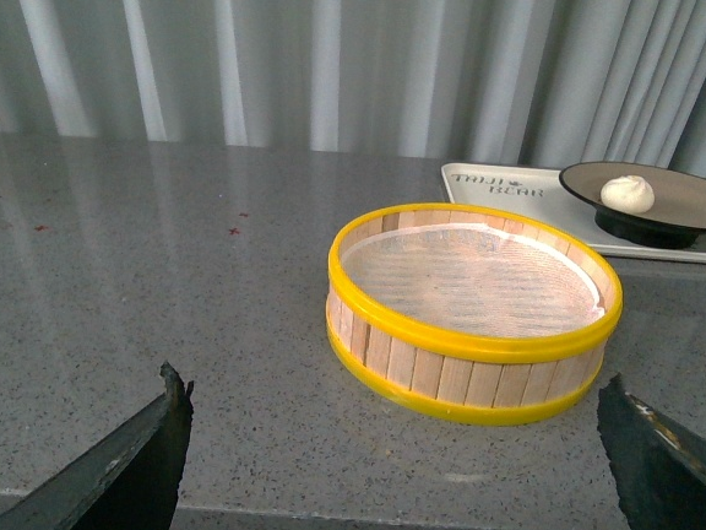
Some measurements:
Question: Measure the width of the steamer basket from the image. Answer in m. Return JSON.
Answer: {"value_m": 0.187}

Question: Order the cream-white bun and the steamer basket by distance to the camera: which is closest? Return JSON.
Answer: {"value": "steamer basket"}

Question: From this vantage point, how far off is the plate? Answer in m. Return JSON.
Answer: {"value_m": 0.578}

